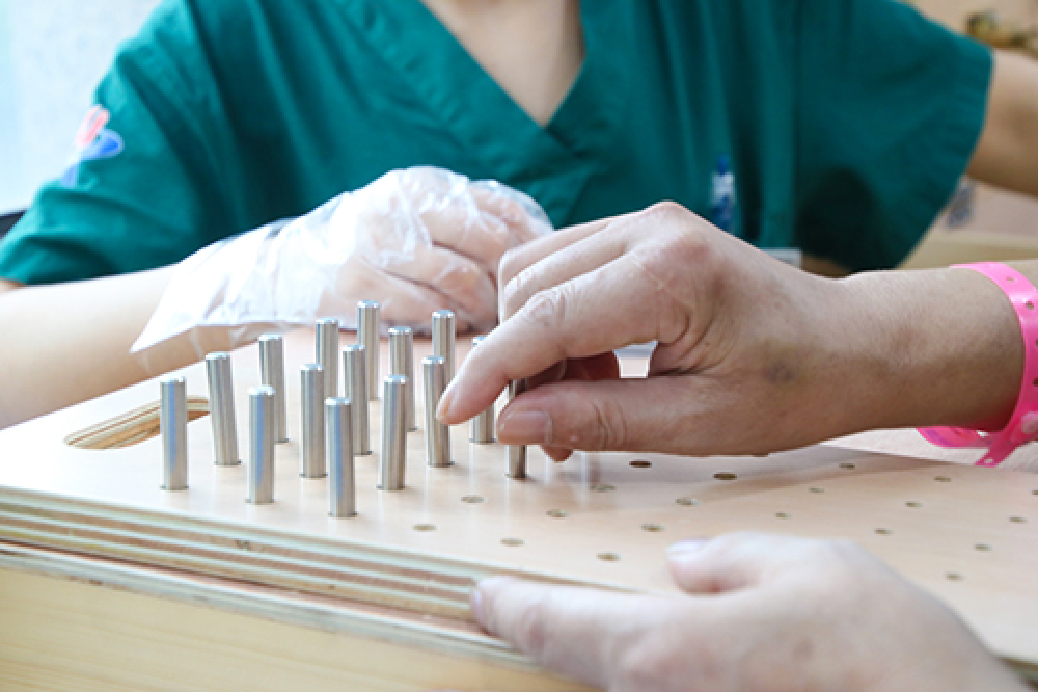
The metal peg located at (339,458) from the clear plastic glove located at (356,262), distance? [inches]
9.0 in.
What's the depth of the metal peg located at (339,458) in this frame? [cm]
40.8 cm.
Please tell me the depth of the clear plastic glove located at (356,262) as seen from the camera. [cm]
62.3 cm.
